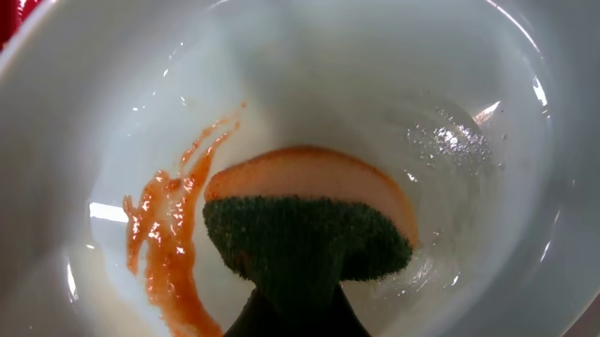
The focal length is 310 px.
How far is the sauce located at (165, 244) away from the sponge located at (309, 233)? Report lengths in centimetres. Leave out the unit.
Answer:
4.8
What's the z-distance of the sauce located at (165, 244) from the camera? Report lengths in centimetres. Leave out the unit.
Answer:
9.3
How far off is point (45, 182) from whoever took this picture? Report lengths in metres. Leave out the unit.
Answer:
0.076
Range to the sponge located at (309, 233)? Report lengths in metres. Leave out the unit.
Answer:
0.075
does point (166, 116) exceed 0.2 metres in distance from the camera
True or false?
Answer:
False.
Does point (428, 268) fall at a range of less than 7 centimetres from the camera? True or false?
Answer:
False.
